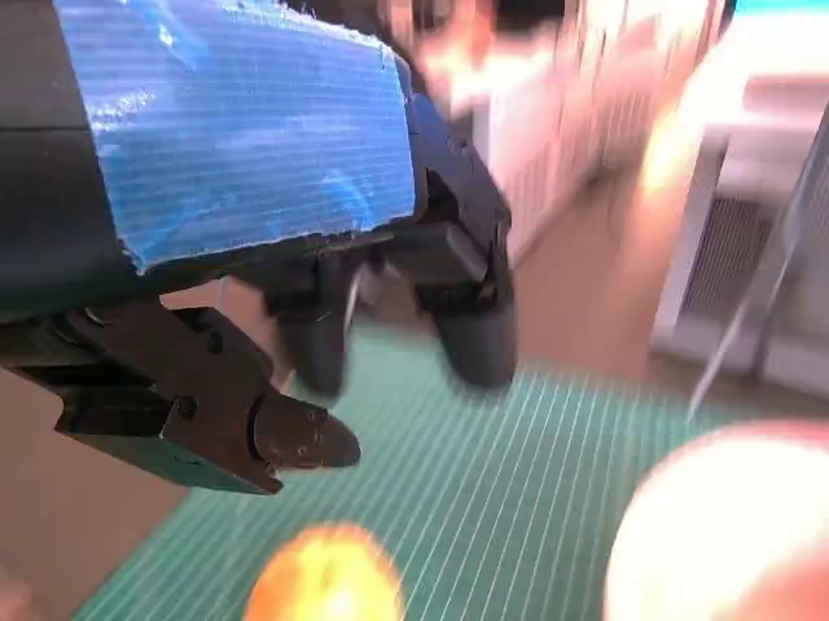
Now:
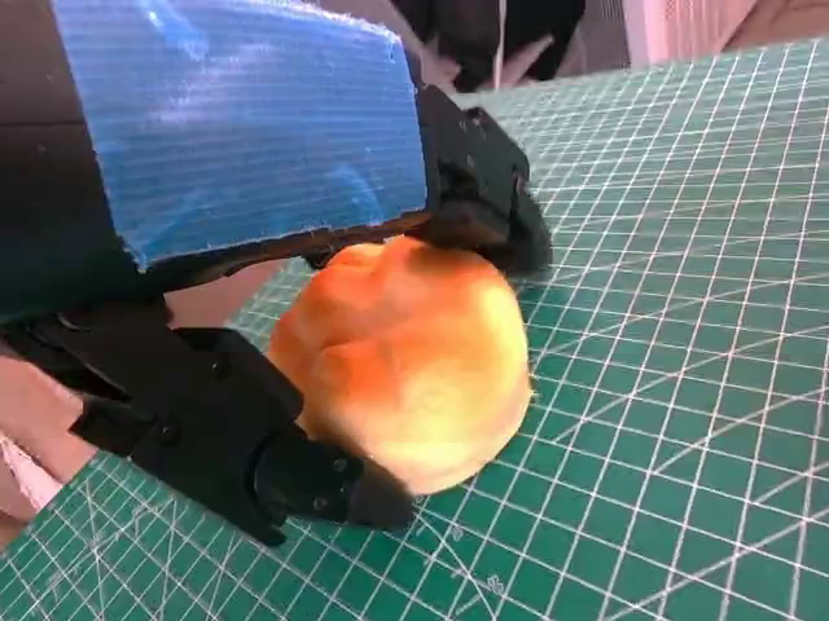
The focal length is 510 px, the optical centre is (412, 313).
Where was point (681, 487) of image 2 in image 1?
out of view
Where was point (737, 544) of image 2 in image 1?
out of view
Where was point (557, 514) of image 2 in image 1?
out of view
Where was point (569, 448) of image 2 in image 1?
out of view
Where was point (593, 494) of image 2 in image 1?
out of view
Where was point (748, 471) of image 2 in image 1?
out of view
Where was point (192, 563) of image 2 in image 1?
out of view
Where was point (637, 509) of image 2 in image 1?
out of view
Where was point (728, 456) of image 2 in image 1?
out of view
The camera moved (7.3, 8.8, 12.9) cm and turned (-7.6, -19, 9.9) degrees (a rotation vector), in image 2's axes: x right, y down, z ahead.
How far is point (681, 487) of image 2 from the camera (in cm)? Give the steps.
In image 1: out of view, so can't triangulate
Depth by eye ≈ 11.3 cm
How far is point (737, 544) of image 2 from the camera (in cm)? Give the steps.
In image 1: out of view, so can't triangulate
Depth by eye ≈ 10.1 cm
